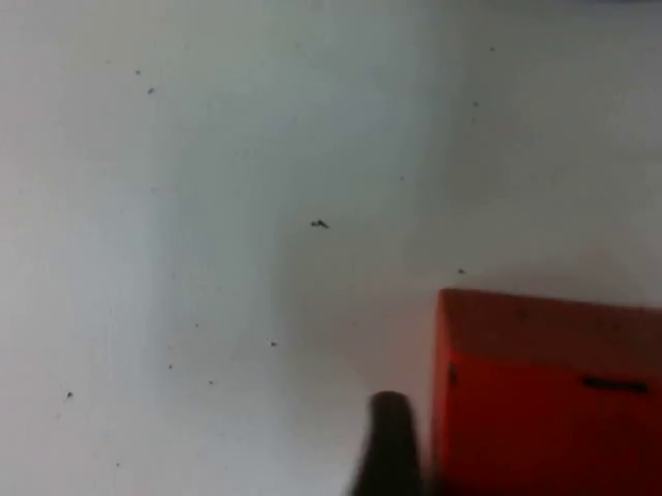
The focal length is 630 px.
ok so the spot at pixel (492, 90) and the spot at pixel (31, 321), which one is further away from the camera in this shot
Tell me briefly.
I think the spot at pixel (31, 321).
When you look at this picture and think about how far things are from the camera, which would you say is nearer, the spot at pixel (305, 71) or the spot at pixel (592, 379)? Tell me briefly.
I'd say the spot at pixel (592, 379).
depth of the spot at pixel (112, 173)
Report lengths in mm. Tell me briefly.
Somewhere near 141 mm.
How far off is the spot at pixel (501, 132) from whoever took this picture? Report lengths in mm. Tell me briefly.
The depth is 127 mm.
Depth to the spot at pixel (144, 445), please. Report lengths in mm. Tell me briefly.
149 mm or so.
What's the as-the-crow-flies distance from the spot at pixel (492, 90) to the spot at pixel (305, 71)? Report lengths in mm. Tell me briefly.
38 mm
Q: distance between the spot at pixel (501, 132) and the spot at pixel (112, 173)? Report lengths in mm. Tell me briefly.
Estimated: 84 mm.
